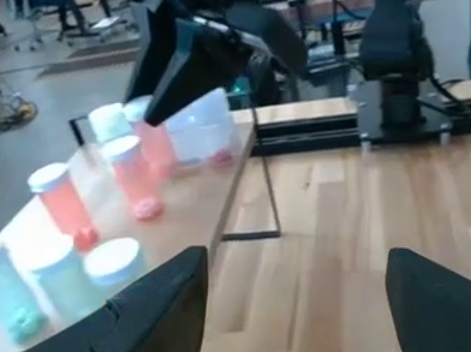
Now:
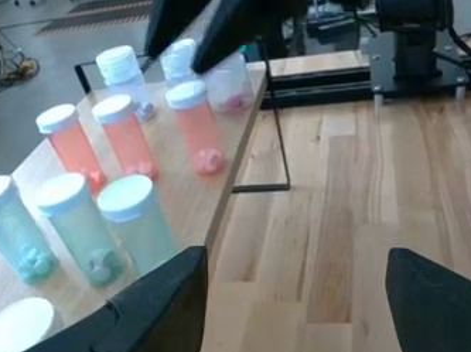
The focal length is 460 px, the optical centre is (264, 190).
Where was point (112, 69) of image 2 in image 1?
[104, 126]
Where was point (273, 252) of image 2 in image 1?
[264, 301]
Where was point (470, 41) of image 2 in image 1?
[452, 88]
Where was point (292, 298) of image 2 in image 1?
[282, 349]
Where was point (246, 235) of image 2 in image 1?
[237, 284]
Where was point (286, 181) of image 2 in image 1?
[276, 228]
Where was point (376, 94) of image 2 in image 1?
[364, 140]
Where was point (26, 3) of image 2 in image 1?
[26, 49]
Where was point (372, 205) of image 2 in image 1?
[361, 252]
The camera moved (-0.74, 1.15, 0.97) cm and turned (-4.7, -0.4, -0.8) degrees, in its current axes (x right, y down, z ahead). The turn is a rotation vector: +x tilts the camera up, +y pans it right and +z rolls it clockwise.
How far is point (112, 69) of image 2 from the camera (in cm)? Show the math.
Same point in image 1: (104, 126)
Lens distortion: small
Without the rotation = (104, 126) rotated by (4.7, 0.4, 0.8) degrees = (106, 85)
Parallax in y = 85 - 69 = 16 px
Pixels from centre = 85 - 190 = -105 px
Depth = (focal length · move down - pixels from centre · move ahead) / parallax = (460 · 1.15 - (-105) · 0.97) / 16 = (529 - (-101.85)) / 16 = 630.85 / 16 = 39.4 cm
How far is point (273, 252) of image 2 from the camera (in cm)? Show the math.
Same point in image 1: (264, 301)
Lens distortion: small
Without the rotation = (264, 301) rotated by (4.7, 0.4, 0.8) degrees = (266, 262)
Parallax in y = 262 - 252 = 10 px
Pixels from centre = 262 - 190 = 72 px
Depth = (focal length · move down - pixels from centre · move ahead) / parallax = (460 · 1.15 - 72 · 0.97) / 10 = (529 - 69.84) / 10 = 459.16 / 10 = 45.9 cm
